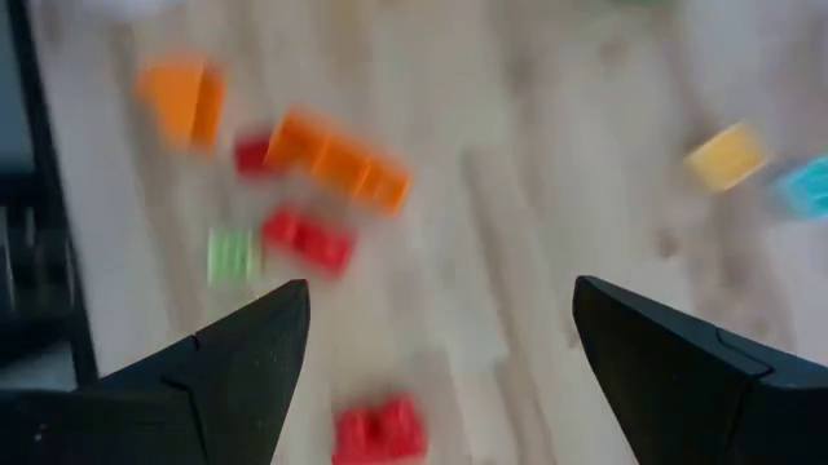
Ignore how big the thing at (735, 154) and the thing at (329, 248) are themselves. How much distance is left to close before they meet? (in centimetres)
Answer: 22.8
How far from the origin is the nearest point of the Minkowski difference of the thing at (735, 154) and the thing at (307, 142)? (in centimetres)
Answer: 18.4
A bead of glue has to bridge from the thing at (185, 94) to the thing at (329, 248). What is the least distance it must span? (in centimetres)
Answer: 8.3
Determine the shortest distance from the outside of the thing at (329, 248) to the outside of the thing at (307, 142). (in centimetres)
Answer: 2.3
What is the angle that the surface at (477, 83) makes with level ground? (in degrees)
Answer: 0
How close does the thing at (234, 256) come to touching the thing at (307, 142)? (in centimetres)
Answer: 4.9
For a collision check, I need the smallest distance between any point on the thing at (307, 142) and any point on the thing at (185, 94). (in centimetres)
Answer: 5.5
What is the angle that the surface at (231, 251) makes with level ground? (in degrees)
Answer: 5
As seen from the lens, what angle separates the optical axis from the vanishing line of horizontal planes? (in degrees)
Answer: 84
